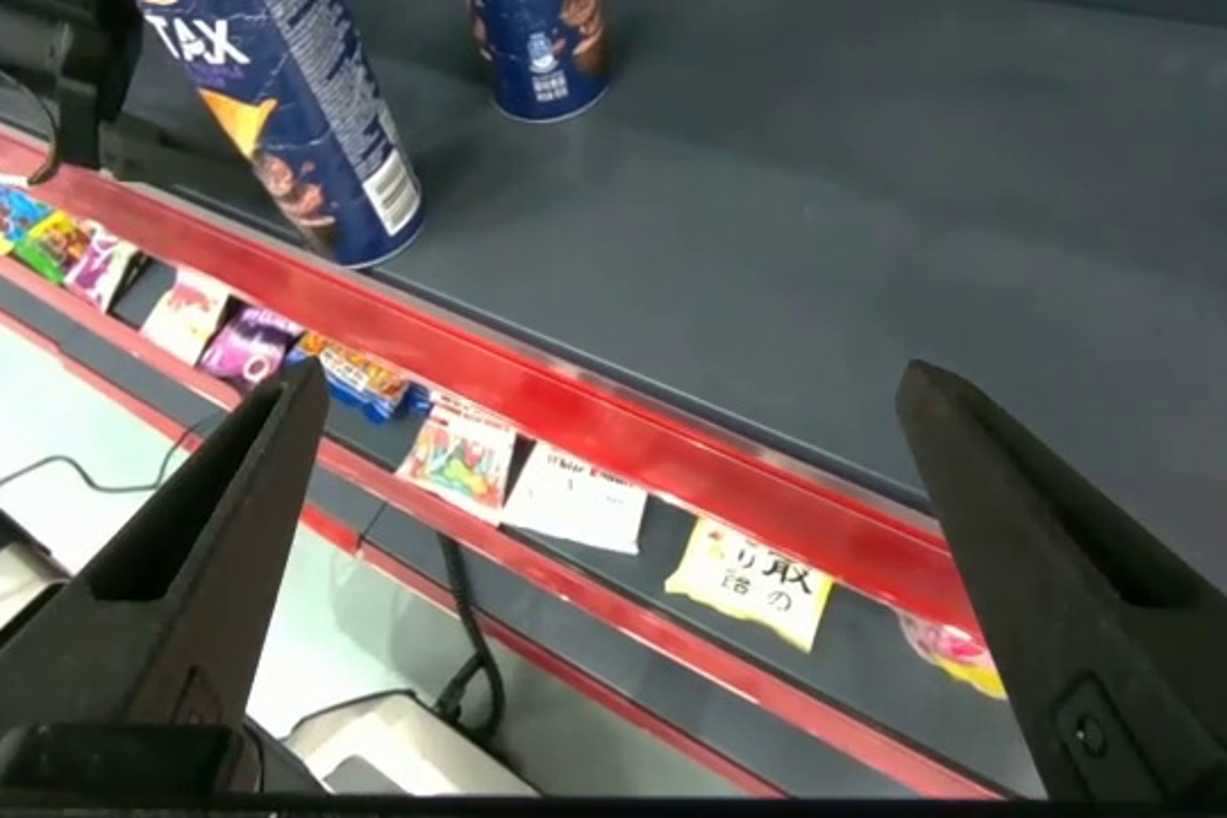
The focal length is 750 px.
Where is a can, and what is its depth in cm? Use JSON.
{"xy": [269, 53], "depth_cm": 25.1}
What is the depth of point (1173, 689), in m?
0.067
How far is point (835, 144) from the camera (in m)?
0.344
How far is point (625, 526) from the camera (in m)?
0.687
